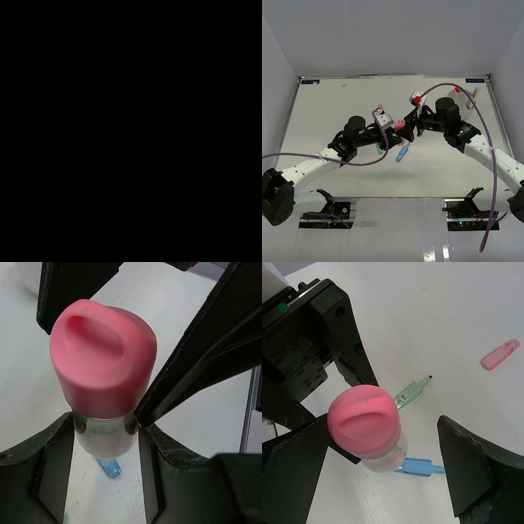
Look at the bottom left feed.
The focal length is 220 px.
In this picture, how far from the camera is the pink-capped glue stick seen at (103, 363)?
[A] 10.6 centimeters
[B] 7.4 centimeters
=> B
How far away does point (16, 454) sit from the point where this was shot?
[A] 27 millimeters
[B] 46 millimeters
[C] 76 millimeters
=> C
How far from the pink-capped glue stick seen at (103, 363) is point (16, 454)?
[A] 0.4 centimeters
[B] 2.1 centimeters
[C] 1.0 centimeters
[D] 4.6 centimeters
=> D
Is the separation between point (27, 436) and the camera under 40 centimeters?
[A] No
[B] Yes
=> B
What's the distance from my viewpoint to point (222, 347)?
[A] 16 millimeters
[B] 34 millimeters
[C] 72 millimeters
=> C
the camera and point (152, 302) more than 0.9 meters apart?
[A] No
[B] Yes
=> A
